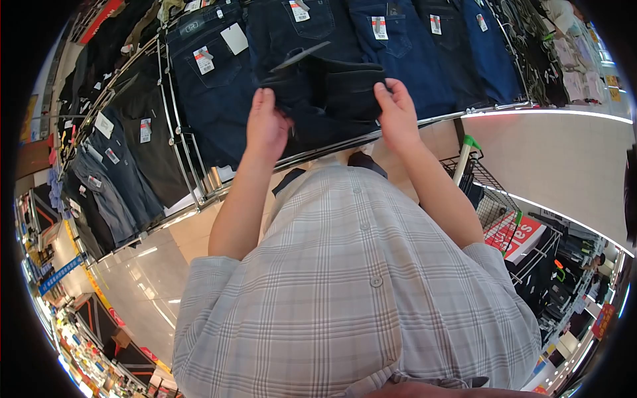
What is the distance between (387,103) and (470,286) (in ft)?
0.957

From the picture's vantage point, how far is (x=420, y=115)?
23.26 inches

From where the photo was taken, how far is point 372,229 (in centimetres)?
24.4

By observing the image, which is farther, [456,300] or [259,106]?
[259,106]

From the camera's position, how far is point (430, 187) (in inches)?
12.41

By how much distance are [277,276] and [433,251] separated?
0.573 feet

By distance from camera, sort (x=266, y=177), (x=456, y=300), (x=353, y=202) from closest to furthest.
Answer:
(x=456, y=300), (x=353, y=202), (x=266, y=177)

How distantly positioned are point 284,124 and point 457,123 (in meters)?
1.492

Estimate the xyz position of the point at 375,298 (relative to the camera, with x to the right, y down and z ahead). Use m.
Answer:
(0.043, 0.093, 0.166)

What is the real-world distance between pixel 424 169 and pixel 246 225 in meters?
0.320

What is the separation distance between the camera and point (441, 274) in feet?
0.586

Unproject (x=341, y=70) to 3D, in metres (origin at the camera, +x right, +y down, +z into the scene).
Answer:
(0.023, -0.220, 0.308)

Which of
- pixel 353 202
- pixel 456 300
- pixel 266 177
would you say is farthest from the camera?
pixel 266 177

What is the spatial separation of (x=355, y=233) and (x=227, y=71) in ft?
2.021

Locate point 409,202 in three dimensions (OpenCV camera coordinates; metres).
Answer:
(0.127, 0.011, 0.304)

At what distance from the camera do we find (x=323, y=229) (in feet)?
0.877

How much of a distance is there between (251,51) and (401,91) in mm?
475

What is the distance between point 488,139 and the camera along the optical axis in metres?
1.098

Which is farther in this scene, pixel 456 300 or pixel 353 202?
pixel 353 202

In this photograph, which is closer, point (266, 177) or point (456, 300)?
point (456, 300)

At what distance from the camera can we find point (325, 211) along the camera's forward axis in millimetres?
297

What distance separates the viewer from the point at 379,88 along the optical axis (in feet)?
1.020

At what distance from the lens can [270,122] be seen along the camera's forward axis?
0.312 meters
